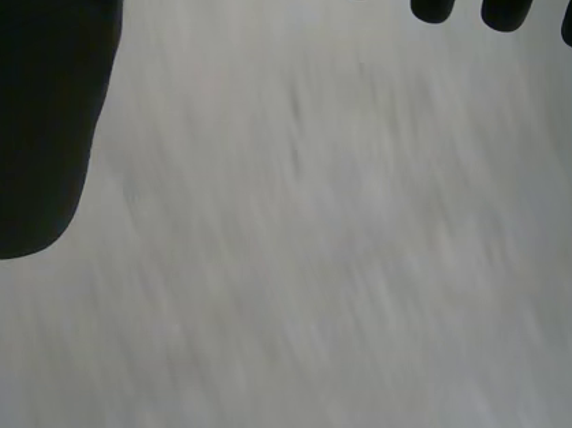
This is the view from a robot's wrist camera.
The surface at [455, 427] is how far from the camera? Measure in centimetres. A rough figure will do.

80 centimetres

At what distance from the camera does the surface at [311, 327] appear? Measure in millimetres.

698 millimetres

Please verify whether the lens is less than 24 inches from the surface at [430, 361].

no

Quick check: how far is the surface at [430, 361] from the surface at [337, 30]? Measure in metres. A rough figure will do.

0.50 metres

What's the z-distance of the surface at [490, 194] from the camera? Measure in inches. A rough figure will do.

34 inches

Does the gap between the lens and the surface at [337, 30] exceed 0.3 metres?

yes

